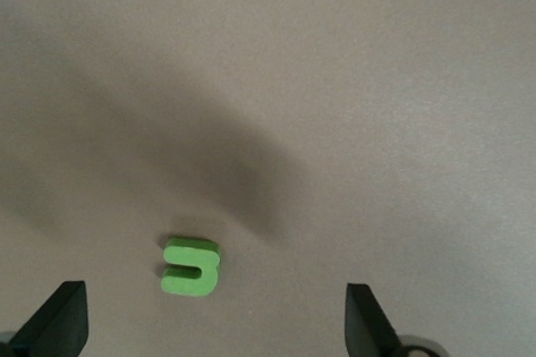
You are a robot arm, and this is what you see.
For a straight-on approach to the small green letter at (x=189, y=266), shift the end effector 0.014 meters left and 0.004 meters up.
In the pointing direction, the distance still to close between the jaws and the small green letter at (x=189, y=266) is 0.030 meters.
